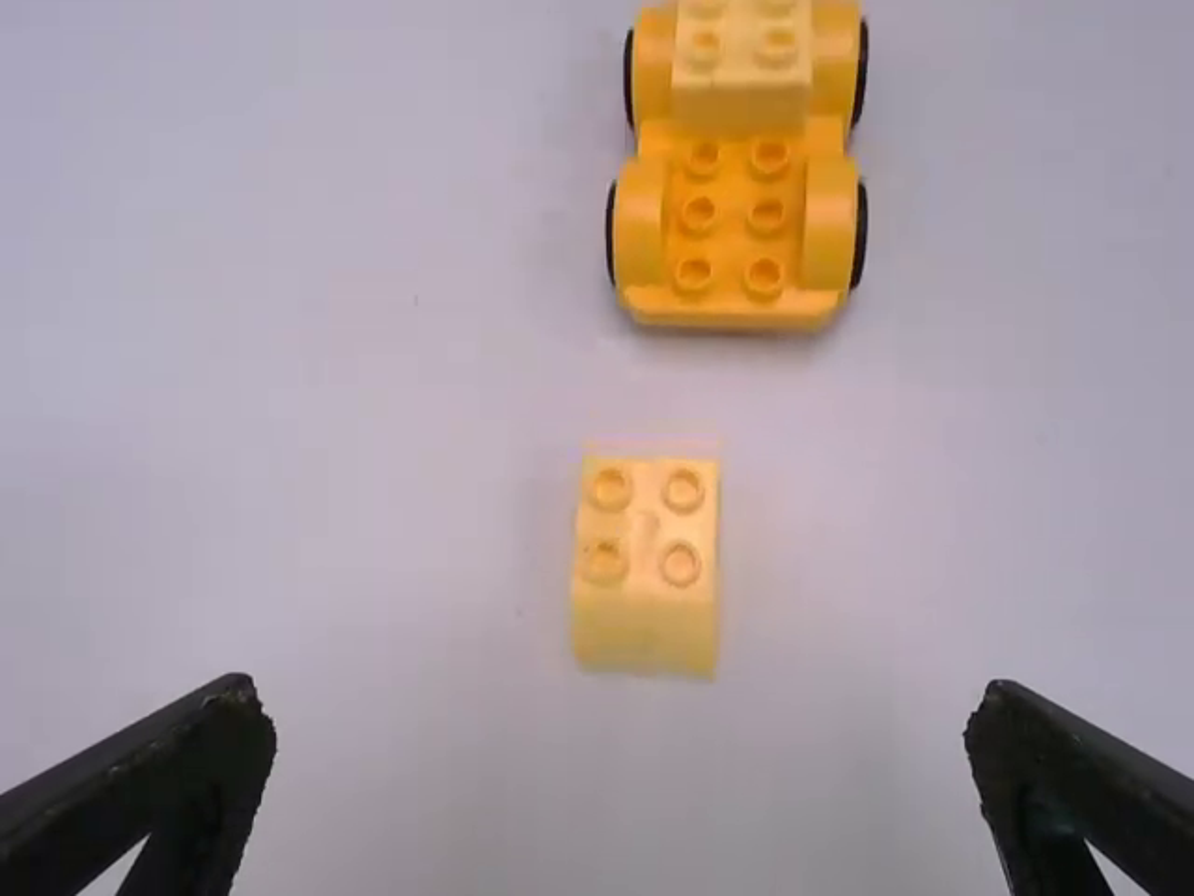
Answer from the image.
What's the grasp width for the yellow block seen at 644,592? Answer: 0.031m
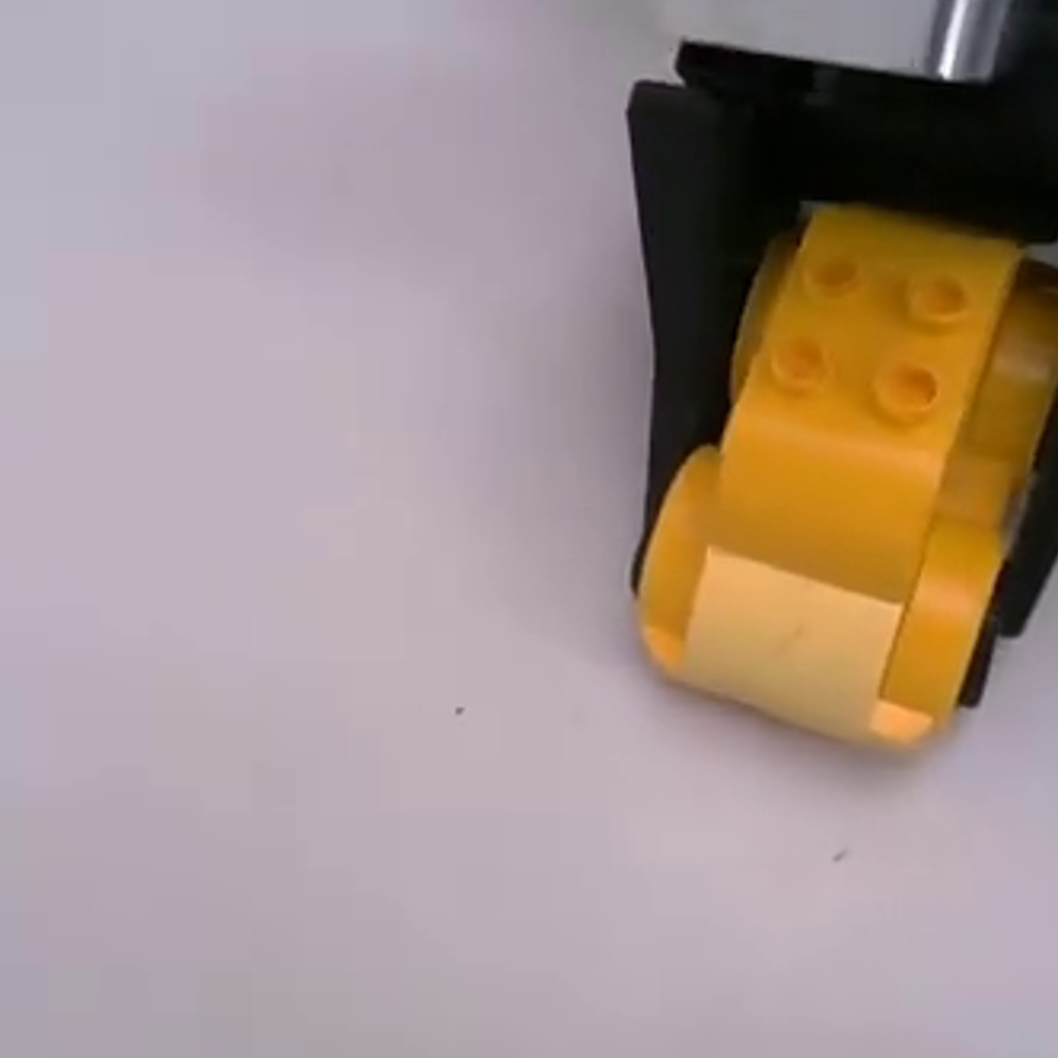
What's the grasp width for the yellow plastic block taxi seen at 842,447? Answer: 0.049m
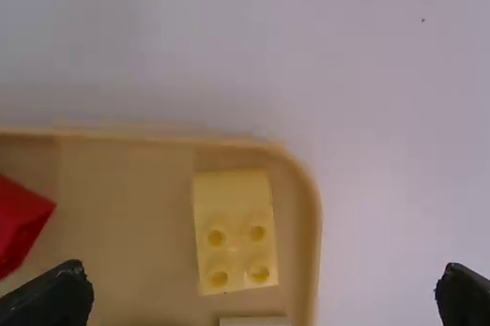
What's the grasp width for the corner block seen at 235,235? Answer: 0.032m
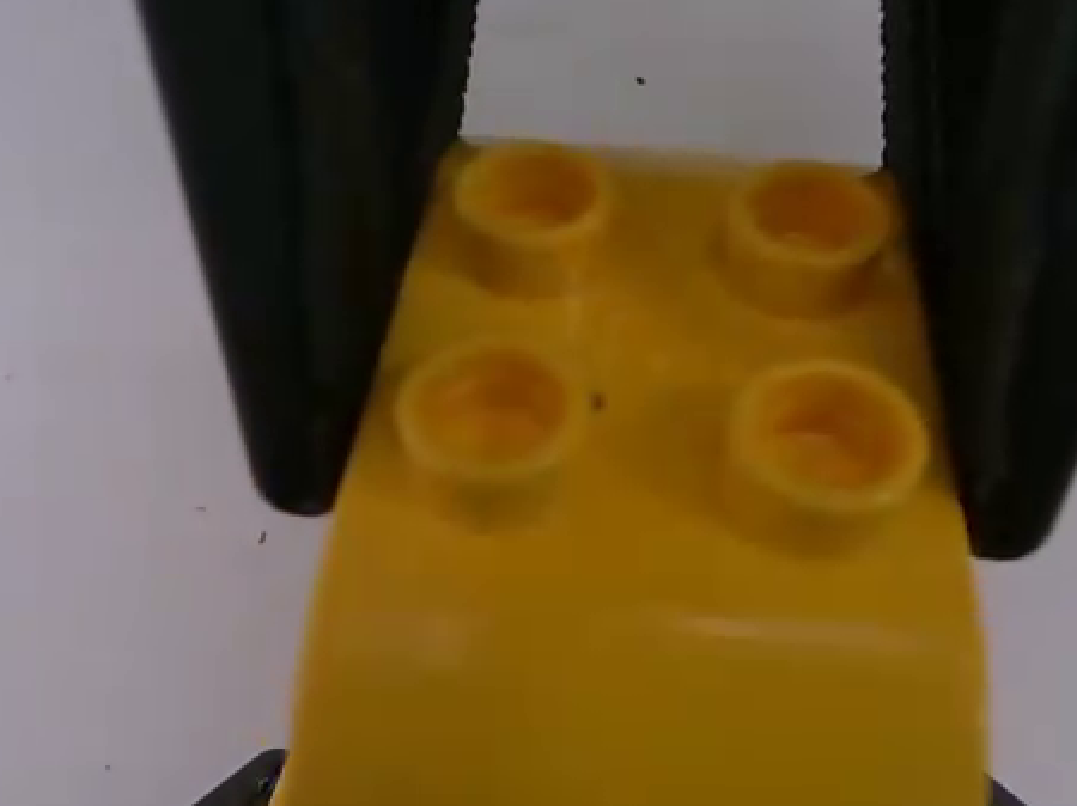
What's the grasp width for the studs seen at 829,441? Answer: 0.010m
